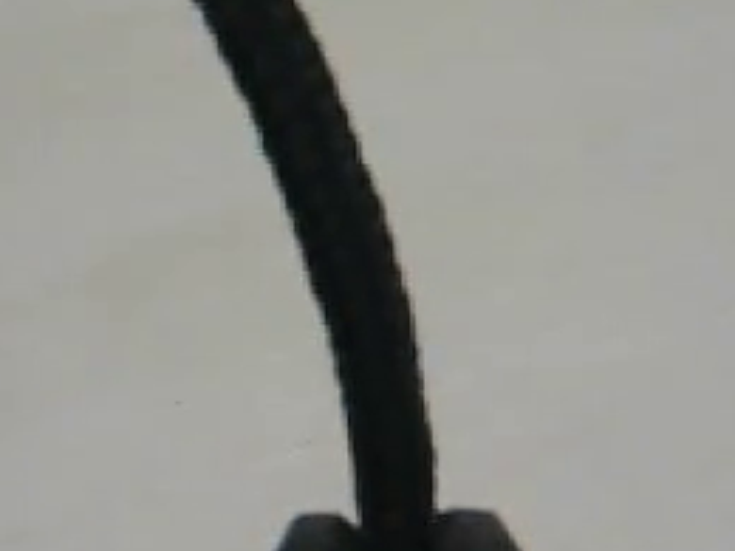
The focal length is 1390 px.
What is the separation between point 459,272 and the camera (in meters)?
0.255

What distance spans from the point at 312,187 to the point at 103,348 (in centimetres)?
17.9

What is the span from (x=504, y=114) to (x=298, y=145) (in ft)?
0.569

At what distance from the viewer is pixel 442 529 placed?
11.0cm

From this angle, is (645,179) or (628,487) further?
(645,179)

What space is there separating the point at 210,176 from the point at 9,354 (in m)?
0.053

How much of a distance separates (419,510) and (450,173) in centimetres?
15.9

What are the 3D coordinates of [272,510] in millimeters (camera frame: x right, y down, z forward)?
(-17, 41, 245)

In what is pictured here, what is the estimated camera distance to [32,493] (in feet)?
0.856

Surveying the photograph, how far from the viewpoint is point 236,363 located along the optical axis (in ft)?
0.853

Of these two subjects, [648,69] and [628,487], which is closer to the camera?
[628,487]

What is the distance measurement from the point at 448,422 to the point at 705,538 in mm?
48

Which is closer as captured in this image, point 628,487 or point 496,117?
point 628,487

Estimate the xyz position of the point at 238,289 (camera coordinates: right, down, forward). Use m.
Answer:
(-0.025, 0.003, 0.267)

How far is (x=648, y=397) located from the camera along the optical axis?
23.4 cm

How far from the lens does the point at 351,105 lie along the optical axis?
10.96 inches

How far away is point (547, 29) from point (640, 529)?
0.101 m

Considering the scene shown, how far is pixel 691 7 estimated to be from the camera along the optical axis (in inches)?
10.44

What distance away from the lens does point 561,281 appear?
0.248 metres

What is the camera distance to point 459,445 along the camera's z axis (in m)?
0.240

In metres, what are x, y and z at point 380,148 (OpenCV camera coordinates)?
(0.002, -0.025, 0.272)
